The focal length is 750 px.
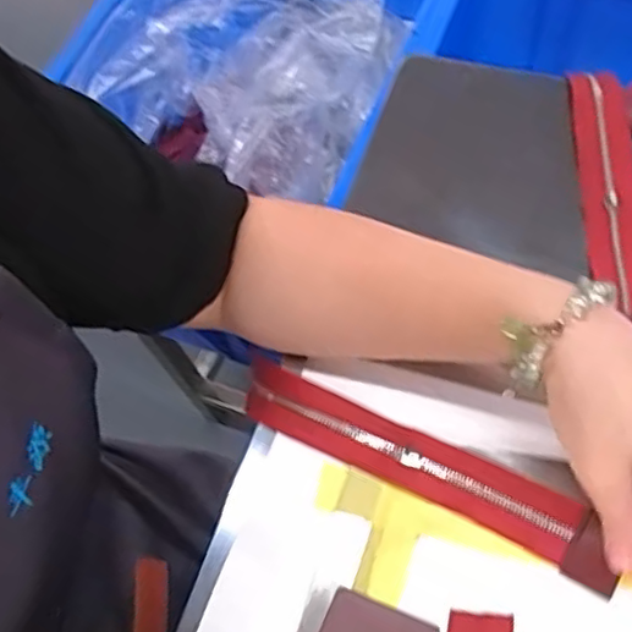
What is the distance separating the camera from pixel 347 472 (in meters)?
0.376

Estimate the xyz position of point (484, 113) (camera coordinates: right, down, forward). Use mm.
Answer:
(112, -133, 490)

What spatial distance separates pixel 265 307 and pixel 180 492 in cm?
21.8

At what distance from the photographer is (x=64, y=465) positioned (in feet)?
1.146

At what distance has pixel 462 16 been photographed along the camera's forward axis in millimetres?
984

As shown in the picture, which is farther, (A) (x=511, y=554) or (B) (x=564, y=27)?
(B) (x=564, y=27)

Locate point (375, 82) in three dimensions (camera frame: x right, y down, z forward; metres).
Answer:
(0.069, -0.261, 0.851)

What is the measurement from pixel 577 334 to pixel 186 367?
95.0cm

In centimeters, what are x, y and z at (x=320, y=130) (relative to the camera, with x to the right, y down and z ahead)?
(0.7, -20.2, 83.0)

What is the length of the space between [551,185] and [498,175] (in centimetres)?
3.7

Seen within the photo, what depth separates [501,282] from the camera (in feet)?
1.067

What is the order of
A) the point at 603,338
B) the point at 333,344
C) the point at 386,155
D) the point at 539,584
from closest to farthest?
the point at 603,338
the point at 539,584
the point at 333,344
the point at 386,155

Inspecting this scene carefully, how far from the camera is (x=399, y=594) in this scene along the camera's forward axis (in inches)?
13.48

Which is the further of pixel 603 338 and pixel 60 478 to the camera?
pixel 60 478

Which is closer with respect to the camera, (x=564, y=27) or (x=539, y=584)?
(x=539, y=584)

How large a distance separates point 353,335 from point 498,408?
0.278 ft

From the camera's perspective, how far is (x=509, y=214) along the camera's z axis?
460 mm

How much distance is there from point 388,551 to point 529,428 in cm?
9.5

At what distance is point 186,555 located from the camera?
50.7cm

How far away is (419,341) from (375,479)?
0.075 m

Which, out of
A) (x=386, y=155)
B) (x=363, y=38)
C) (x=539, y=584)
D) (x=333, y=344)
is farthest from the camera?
(x=363, y=38)

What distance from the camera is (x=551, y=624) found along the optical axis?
0.322m

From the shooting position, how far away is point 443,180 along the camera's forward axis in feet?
1.618
